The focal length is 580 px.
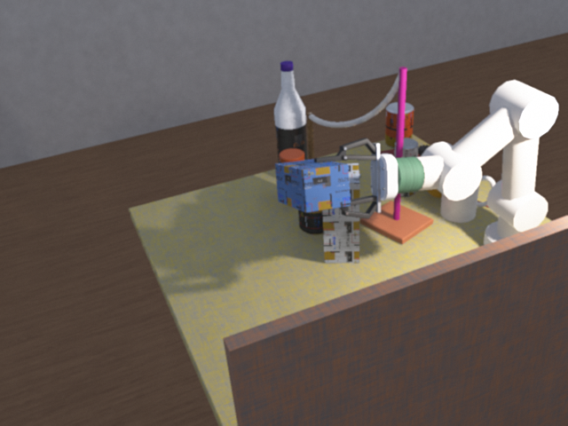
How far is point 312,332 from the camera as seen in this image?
599 mm

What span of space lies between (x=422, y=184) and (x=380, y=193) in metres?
0.075

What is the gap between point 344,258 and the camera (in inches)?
46.74

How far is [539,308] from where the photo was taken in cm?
75.5

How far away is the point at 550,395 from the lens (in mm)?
884

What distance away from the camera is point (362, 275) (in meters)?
1.156

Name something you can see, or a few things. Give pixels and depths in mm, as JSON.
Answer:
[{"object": "bottle", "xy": [289, 114], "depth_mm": 1389}, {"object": "box", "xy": [312, 185], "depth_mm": 892}, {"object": "can", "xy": [392, 123], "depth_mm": 1575}]

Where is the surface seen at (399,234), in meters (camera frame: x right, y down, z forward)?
(0.246, 0.046, 1.240)

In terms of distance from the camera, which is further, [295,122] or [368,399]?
[295,122]

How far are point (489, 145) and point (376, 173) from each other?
20.7 centimetres

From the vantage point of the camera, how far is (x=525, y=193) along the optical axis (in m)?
1.099

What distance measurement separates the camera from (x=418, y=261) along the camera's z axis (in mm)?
1183

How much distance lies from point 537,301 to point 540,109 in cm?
39.6

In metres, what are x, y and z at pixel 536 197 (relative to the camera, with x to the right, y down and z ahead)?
(0.475, -0.029, 1.097)

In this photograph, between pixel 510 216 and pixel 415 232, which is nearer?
pixel 510 216

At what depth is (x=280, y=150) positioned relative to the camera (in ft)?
4.773

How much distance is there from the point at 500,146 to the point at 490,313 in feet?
1.353
